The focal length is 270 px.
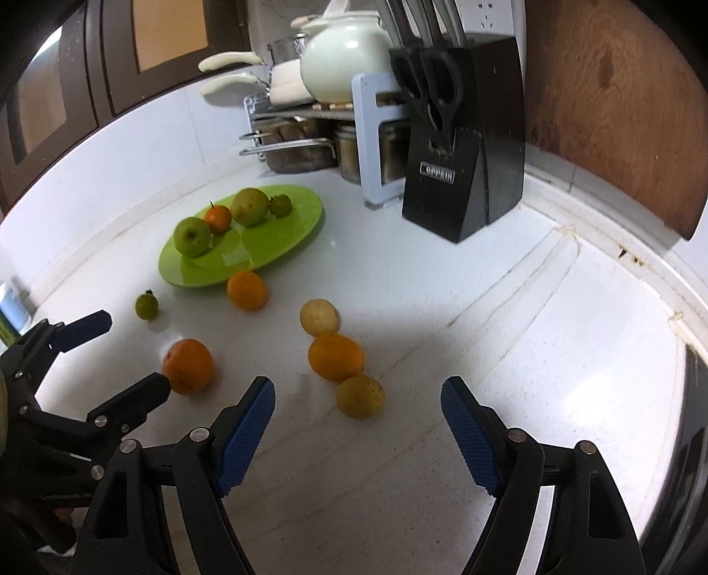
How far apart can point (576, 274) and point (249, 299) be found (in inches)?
13.01

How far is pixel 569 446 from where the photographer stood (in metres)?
0.12

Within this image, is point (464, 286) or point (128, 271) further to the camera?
point (128, 271)

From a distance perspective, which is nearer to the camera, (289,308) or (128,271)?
(289,308)

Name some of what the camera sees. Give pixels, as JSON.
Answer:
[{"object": "wooden cutting board", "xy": [620, 101]}]

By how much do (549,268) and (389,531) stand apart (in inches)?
10.90

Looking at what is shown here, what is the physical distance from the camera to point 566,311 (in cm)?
19.7

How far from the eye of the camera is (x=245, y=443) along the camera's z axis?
80 millimetres

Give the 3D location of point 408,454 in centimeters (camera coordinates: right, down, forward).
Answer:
(2.9, 8.8, 14.0)

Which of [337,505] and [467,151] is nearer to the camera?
[337,505]

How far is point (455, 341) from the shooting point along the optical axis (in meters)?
0.19

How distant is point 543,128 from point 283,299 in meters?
0.37

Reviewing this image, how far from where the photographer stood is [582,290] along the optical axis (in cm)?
21.1

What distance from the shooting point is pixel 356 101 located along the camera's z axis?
0.22 m

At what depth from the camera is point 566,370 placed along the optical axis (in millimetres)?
160

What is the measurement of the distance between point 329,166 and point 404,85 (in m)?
0.29

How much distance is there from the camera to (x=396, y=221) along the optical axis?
30.8 cm

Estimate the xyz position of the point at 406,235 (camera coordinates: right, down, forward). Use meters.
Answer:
(0.053, -0.074, 0.287)
